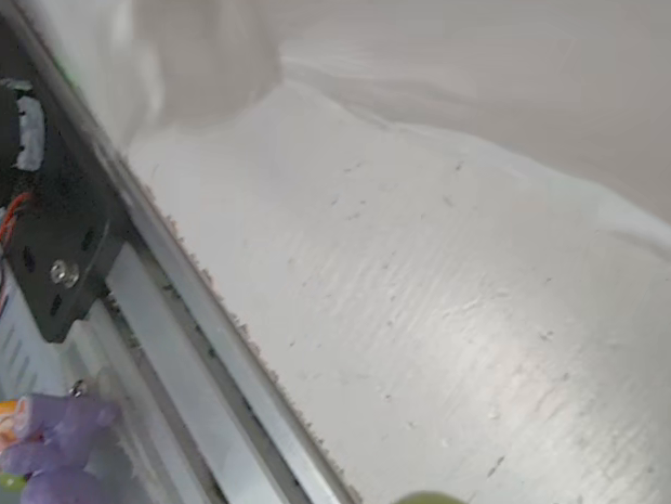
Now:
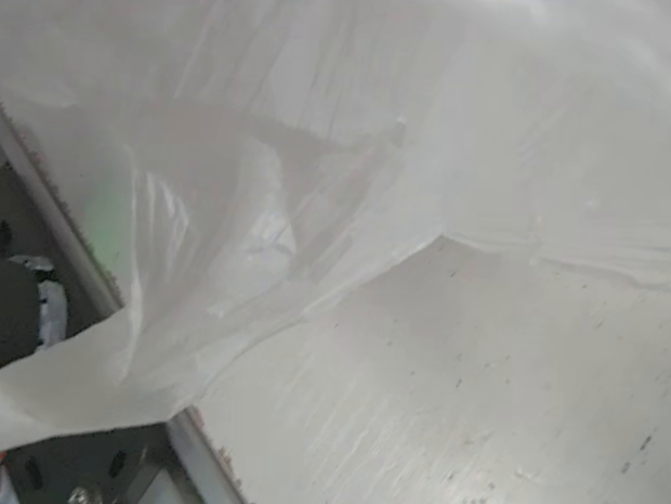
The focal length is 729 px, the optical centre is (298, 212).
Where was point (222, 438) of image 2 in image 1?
[167, 210]
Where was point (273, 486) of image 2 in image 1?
[210, 241]
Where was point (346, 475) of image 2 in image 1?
[264, 223]
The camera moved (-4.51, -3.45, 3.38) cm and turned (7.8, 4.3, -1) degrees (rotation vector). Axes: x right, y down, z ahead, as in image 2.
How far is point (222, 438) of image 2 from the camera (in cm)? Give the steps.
Match in image 1: (167, 210)
Lens distortion: small, but non-square pixels can throw off triangulation
Depth by eye ≈ 24.3 cm
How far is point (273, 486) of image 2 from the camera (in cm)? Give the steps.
Match in image 1: (210, 241)
Lens distortion: small, but non-square pixels can throw off triangulation
Depth by eye ≈ 22.7 cm
